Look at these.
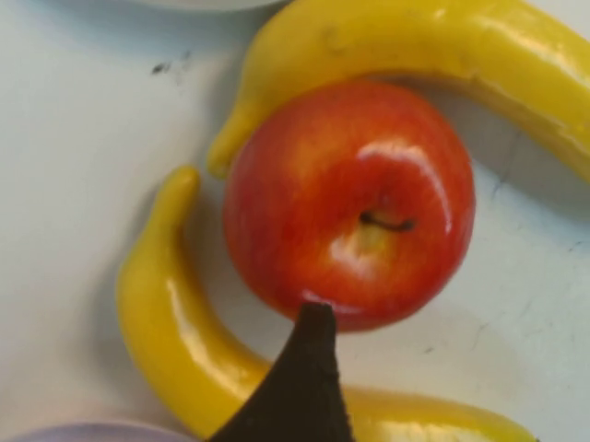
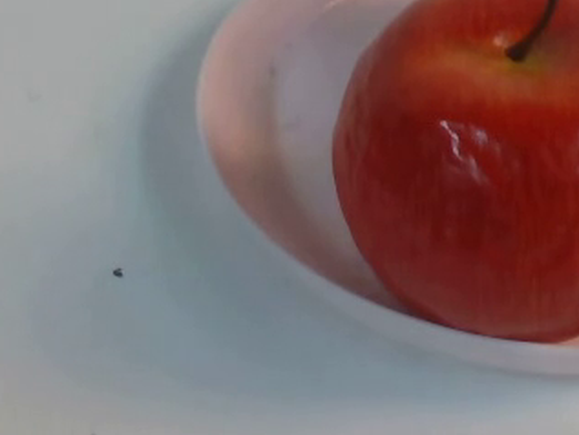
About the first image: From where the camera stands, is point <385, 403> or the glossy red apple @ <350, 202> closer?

the glossy red apple @ <350, 202>

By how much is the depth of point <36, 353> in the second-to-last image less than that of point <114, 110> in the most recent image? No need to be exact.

10 centimeters

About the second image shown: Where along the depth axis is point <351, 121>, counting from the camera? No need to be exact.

around 24 centimeters

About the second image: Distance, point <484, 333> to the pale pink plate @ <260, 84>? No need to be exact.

around 12 centimeters

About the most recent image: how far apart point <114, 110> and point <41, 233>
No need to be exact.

around 5 centimeters

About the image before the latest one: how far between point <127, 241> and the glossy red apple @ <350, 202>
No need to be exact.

around 11 centimeters

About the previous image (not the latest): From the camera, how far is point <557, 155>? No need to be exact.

around 20 centimeters

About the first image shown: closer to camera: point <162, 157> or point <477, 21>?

point <477, 21>

